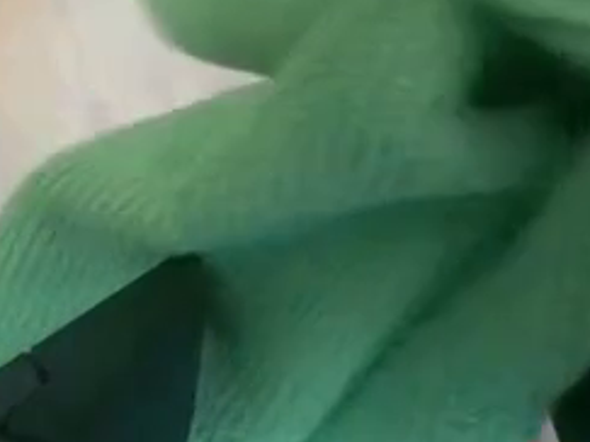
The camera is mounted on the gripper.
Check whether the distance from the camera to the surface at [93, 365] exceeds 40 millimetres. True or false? True
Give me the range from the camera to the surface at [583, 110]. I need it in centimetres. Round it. Approximately 8 centimetres
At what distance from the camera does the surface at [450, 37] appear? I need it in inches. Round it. Approximately 3 inches
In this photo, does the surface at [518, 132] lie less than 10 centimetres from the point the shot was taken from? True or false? True
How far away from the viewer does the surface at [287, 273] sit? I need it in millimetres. Approximately 98 millimetres
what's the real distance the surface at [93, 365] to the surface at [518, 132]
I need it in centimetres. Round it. Approximately 5 centimetres
